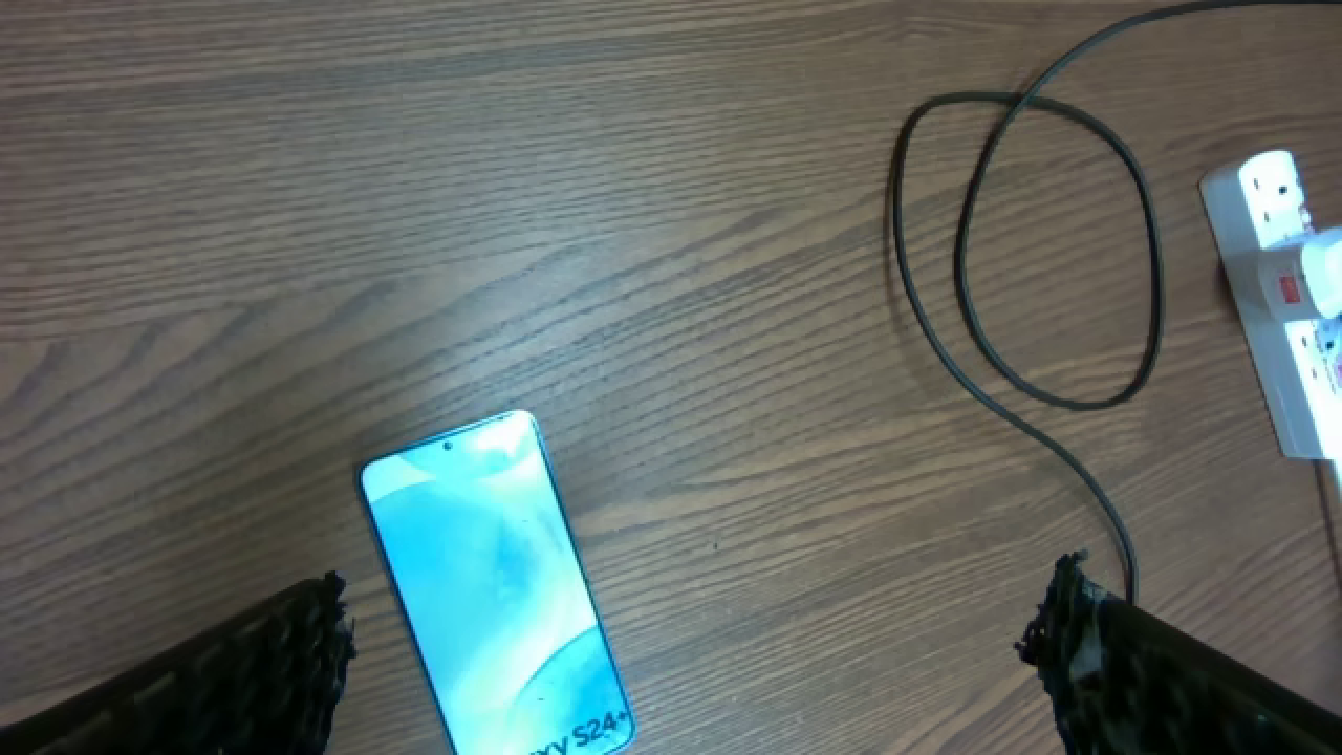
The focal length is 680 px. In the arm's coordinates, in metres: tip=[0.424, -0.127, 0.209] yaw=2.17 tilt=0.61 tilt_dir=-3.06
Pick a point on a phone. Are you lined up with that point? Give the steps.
Phone: at (458, 491)
Spot straight below the gripper: (510, 486)
Offset right in the picture ≈ -0.021 m
Offset up in the picture ≈ -0.001 m
Picture right, in the arm's axes = (cos(yaw), sin(yaw)) = (cos(2.17), sin(2.17)) = (-0.564, 0.826)
Picture up, in the arm's axes = (-sin(yaw), cos(yaw)) = (-0.826, -0.564)
Move = offset right × picture right + offset up × picture up = -0.021 × (-0.564, 0.826) + (-0.001) × (-0.826, -0.564) = (0.013, -0.017) m
Goal = tip + move = (0.424, -0.127) + (0.013, -0.017) = (0.437, -0.144) m
Distance to move = √(0.013² + (-0.017)²) = 0.021 m
Lined up (within 0.02 m)? 0.021 ≥ 0.02, so no
